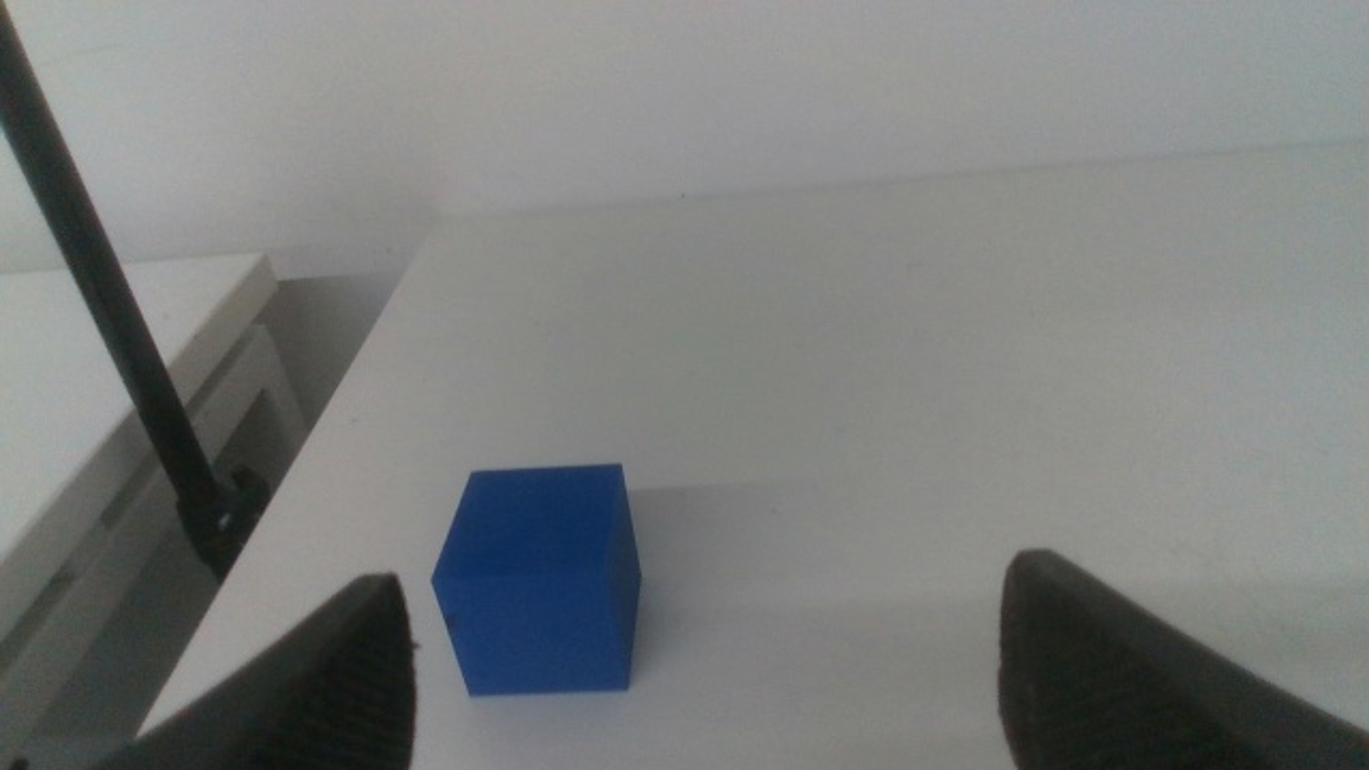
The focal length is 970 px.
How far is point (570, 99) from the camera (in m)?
0.574
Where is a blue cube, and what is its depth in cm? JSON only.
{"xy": [540, 574], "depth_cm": 25.2}
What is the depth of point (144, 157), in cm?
59.8
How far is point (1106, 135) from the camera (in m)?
0.581
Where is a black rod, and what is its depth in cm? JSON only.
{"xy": [26, 116], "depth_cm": 36.0}
